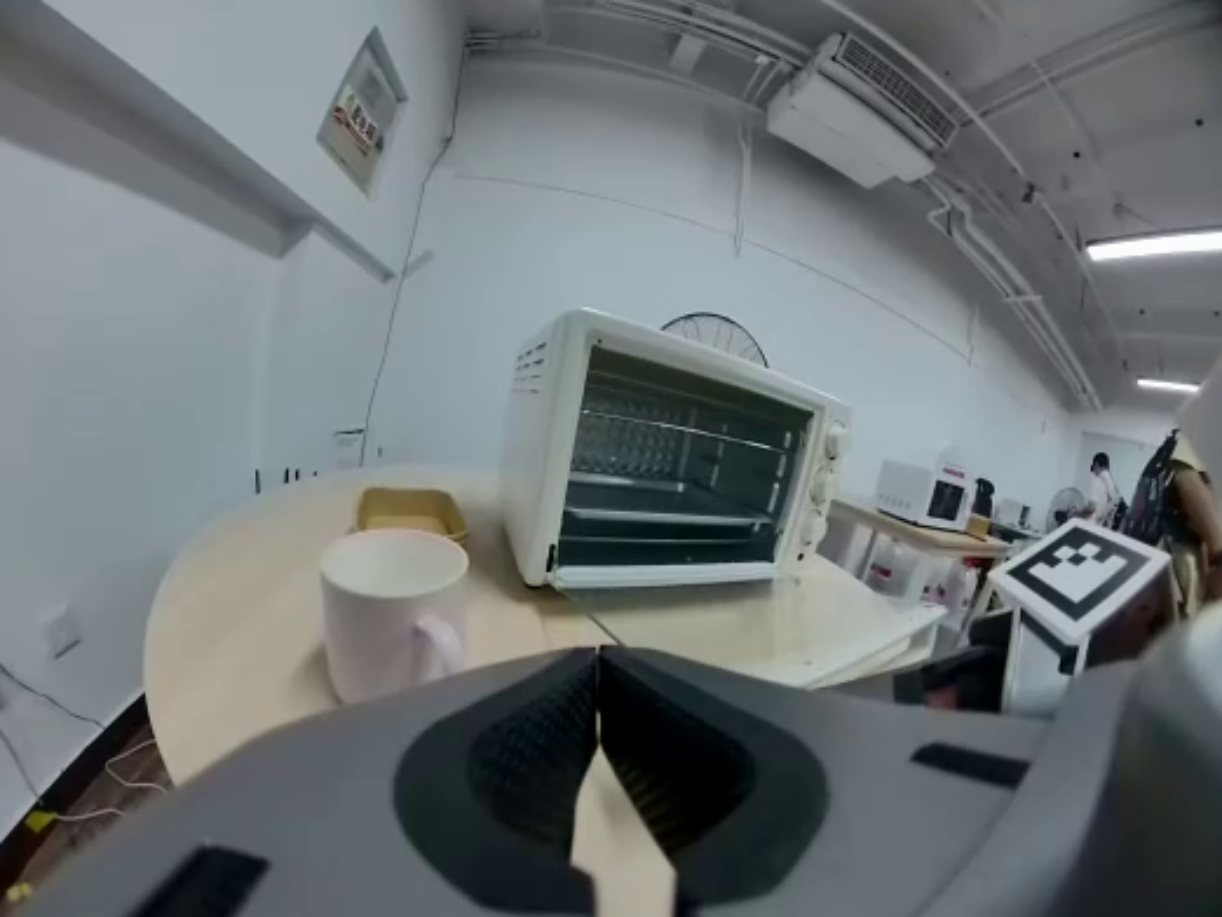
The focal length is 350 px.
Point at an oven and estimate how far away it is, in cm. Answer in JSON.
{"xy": [674, 477], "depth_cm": 62.8}
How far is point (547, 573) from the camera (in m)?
0.321
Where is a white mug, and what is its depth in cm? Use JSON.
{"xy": [388, 608], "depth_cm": 14.4}
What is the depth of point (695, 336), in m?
1.406
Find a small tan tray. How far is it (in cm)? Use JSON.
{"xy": [413, 507], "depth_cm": 43.2}
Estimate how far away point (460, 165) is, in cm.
145.0
